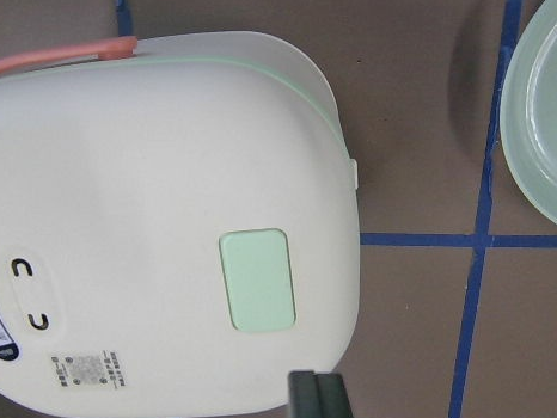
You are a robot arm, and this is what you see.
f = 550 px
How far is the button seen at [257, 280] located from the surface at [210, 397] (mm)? 65 mm
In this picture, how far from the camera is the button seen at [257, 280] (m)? 0.211 m
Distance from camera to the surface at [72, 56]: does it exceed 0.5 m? No
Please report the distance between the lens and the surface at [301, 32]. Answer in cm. 35.1 cm
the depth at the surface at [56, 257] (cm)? 21.3 cm
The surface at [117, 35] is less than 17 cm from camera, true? No
